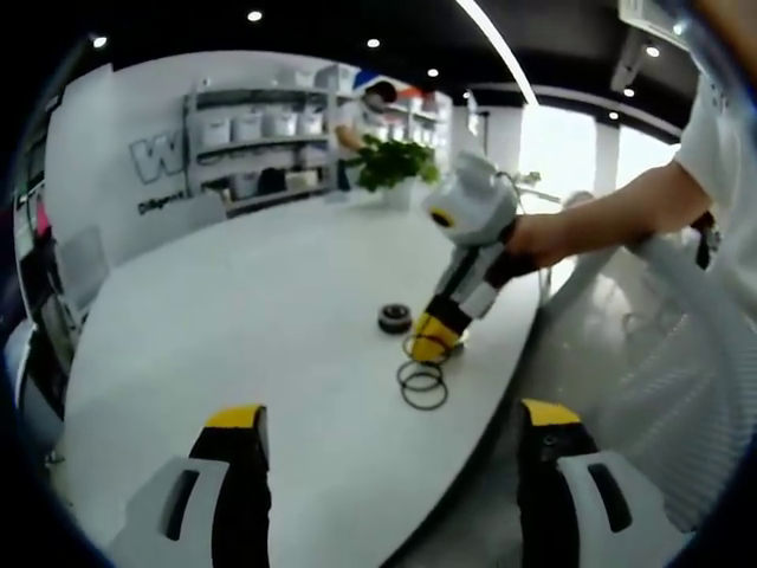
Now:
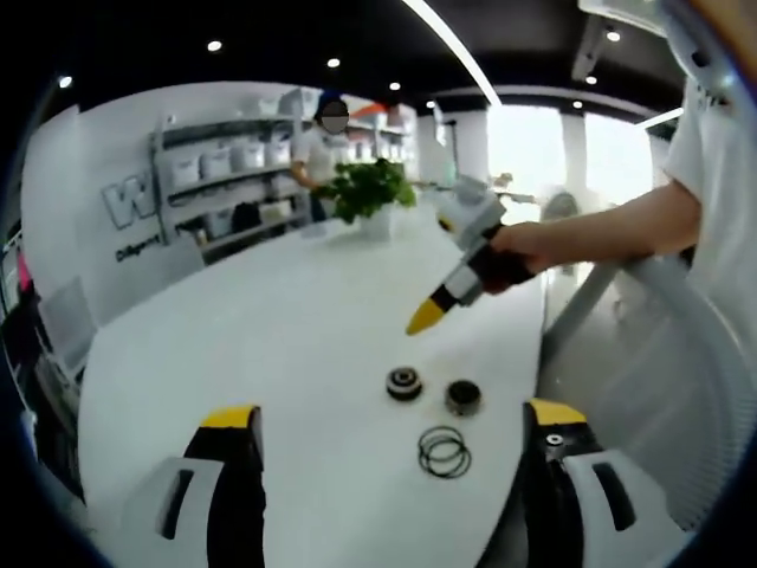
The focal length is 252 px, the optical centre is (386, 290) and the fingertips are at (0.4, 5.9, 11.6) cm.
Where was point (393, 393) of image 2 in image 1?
[383, 325]
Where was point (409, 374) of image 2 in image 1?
[401, 309]
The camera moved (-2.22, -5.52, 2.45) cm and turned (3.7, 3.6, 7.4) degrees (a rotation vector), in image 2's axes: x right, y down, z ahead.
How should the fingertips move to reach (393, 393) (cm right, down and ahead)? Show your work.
Match in image 1: (383, 325)
Lens distortion: too large to triangulate
Depth by eye ≈ 27.1 cm
Right of the camera ≈ 0.8 cm
Down from the camera ≈ 11.8 cm
Offset = (right, down, depth) − fingertips = (0.8, 11.8, 27.1) − (0.4, 5.9, 11.6) = (0.4, 5.9, 15.5) cm
Between the fingers? no
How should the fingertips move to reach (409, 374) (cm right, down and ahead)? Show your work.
Match in image 1: (401, 309)
Lens distortion: too large to triangulate
Depth by eye ≈ 28.1 cm
Right of the camera ≈ 2.7 cm
Down from the camera ≈ 9.9 cm
Offset = (right, down, depth) − fingertips = (2.7, 9.9, 28.1) − (0.4, 5.9, 11.6) = (2.3, 4.0, 16.5) cm
Between the fingers? no
